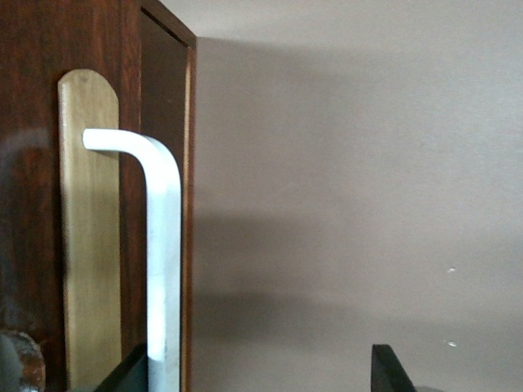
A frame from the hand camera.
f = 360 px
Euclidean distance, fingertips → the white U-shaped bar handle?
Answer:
9.5 cm
